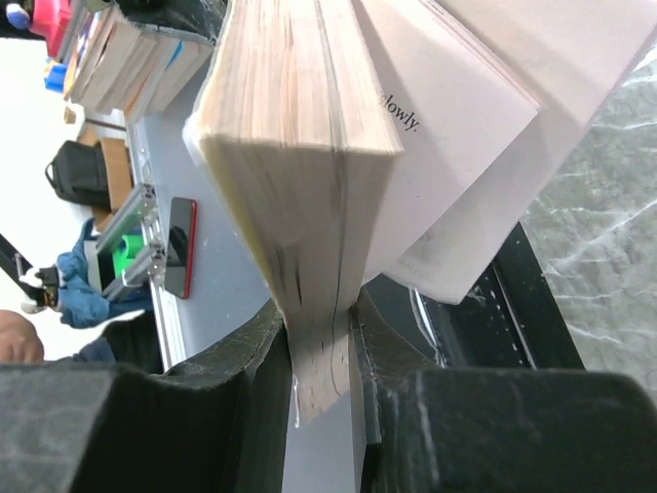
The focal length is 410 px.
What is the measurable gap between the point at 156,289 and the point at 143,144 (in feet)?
0.933

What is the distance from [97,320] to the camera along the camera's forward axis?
0.836 metres

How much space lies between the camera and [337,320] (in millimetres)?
118

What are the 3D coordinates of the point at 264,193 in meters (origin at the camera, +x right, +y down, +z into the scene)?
(-0.014, -0.010, 0.077)

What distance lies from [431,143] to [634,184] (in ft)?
0.650

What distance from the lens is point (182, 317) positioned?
65.0cm

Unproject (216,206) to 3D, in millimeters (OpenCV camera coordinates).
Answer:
(-175, -55, 584)

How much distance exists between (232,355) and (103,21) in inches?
24.42

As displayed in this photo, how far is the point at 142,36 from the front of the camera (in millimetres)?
538

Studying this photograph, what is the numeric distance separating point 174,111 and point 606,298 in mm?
675

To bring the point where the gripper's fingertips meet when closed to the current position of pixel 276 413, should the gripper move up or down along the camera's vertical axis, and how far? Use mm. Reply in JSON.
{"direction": "down", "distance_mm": 26}

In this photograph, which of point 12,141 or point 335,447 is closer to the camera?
point 335,447

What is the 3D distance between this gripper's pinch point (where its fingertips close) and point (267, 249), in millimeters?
66

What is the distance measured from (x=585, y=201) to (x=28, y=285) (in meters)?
0.954

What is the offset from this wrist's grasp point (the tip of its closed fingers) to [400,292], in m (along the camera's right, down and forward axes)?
(0.063, 0.025, 0.217)

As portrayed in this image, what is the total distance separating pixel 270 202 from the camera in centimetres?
7.8

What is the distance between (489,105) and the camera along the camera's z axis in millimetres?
131

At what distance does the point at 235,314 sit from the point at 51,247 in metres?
1.977

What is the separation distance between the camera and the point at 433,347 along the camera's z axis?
0.339 metres

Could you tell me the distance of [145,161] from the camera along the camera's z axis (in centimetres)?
76.0

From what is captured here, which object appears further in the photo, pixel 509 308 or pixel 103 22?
pixel 103 22

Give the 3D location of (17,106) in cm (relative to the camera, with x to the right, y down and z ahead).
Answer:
(-177.5, -77.0, 222.0)

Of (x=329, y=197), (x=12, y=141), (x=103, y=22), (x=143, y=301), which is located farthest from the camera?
(x=12, y=141)

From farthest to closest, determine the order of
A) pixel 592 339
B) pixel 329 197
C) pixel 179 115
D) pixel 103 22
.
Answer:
1. pixel 179 115
2. pixel 103 22
3. pixel 592 339
4. pixel 329 197

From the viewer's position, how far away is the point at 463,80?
130 millimetres

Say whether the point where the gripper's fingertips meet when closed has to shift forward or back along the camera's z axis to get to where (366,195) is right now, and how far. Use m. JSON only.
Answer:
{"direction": "back", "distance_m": 0.067}
